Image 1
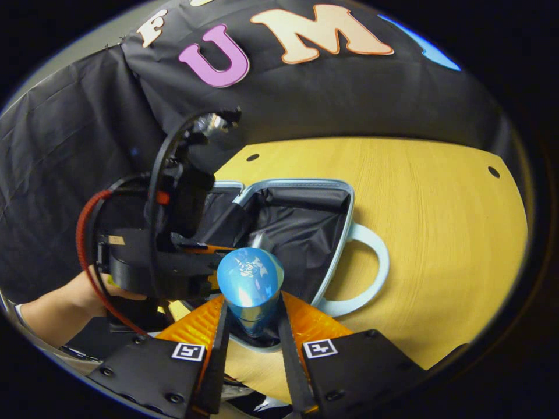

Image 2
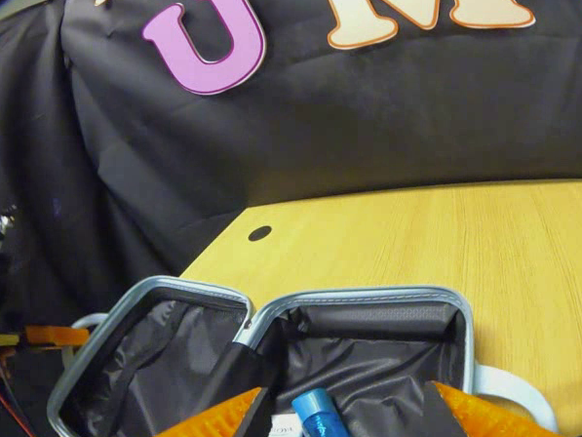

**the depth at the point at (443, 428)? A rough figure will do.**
3 in

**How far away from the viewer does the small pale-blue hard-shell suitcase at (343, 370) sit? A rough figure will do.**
11 in

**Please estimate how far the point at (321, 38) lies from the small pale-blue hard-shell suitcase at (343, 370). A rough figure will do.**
23 in

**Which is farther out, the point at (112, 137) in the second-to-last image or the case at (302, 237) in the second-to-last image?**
The point at (112, 137) in the second-to-last image

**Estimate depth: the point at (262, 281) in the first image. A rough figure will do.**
3 in

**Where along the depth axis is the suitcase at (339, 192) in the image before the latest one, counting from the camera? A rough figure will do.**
13 in

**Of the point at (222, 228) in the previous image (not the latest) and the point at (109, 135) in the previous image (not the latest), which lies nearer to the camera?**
The point at (222, 228) in the previous image (not the latest)

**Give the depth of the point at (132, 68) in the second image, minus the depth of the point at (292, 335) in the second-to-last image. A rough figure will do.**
21 in

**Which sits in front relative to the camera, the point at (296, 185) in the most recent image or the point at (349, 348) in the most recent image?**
The point at (349, 348) in the most recent image

